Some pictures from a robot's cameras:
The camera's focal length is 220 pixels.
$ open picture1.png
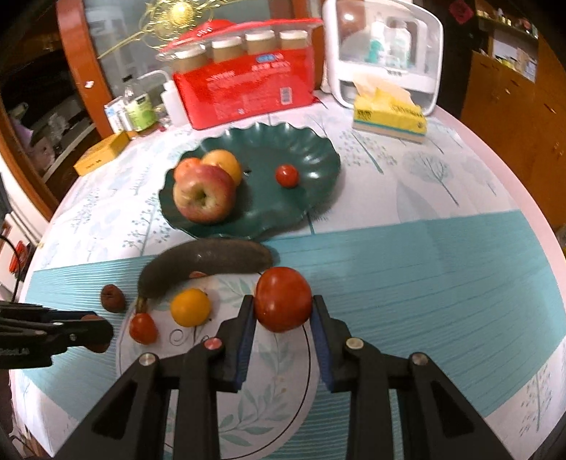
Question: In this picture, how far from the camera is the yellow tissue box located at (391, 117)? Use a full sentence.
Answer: The yellow tissue box located at (391, 117) lies at roughly 312 mm from the camera.

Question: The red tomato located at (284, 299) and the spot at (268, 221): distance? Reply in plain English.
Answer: Straight-line distance, the red tomato located at (284, 299) to the spot at (268, 221): 130 mm.

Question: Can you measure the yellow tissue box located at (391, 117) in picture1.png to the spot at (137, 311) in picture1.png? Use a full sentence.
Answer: The distance of the yellow tissue box located at (391, 117) in picture1.png from the spot at (137, 311) in picture1.png is about 449 mm.

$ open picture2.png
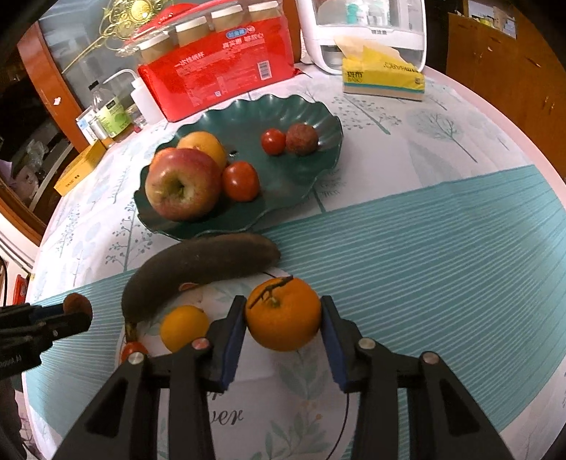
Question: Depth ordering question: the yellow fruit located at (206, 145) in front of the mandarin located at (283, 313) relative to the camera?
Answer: no

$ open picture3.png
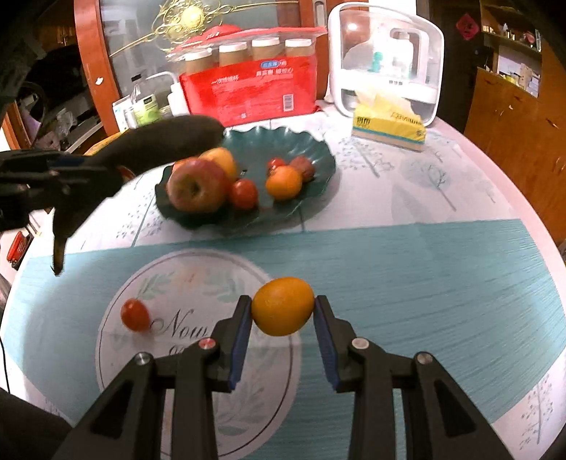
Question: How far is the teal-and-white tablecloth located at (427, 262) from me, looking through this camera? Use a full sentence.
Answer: The camera sees the teal-and-white tablecloth located at (427, 262) at a depth of 182 mm.

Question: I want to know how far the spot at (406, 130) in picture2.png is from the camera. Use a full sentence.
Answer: The camera depth at the spot at (406, 130) in picture2.png is 223 mm.

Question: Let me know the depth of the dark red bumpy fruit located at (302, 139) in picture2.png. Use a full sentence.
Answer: The dark red bumpy fruit located at (302, 139) in picture2.png is at a depth of 192 mm.

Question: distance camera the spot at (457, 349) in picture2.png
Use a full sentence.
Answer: The camera depth at the spot at (457, 349) in picture2.png is 97 mm.

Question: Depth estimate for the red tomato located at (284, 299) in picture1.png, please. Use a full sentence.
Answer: The red tomato located at (284, 299) in picture1.png lies at roughly 106 mm from the camera.

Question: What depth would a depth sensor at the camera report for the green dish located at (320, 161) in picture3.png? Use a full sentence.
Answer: Seen from the camera, the green dish located at (320, 161) in picture3.png lies at a depth of 275 mm.

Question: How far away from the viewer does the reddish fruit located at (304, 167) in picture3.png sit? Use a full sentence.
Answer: The range from the camera to the reddish fruit located at (304, 167) in picture3.png is 244 mm.

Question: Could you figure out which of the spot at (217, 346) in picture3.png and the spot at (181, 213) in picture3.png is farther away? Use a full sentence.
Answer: From the camera's viewpoint, the farther of the spot at (217, 346) in picture3.png and the spot at (181, 213) in picture3.png is the spot at (181, 213) in picture3.png.

